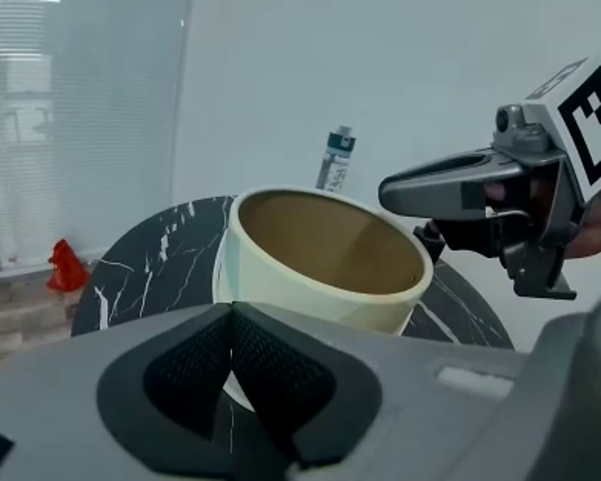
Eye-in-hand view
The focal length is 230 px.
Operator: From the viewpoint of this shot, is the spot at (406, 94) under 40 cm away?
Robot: No
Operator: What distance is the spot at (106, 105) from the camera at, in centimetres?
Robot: Approximately 71.5 cm
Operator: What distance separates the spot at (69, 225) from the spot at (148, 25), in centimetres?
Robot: Approximately 116.4 cm
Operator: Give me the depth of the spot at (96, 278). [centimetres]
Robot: Approximately 26.7 cm
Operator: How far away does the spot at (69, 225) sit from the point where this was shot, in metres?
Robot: Approximately 0.856 m
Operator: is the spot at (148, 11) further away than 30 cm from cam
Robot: Yes
